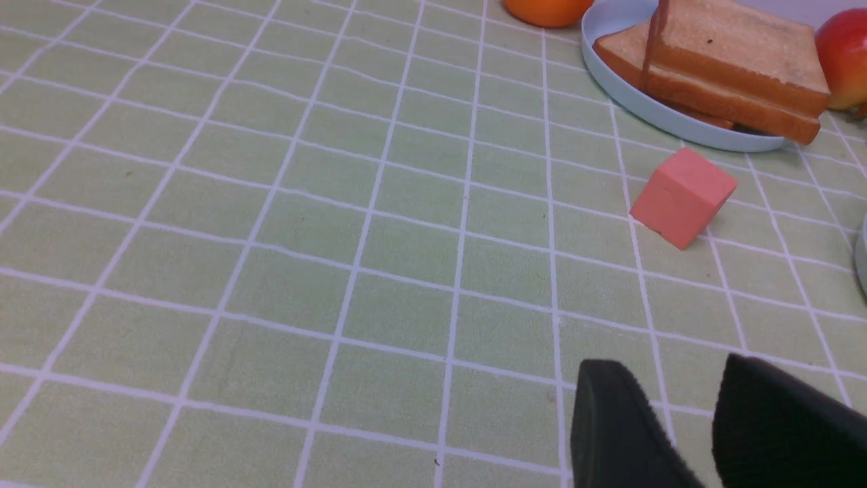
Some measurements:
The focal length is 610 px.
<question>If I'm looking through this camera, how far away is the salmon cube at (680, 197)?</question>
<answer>Approx. 310 millimetres</answer>
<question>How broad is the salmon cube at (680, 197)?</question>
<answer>Approx. 37 millimetres</answer>
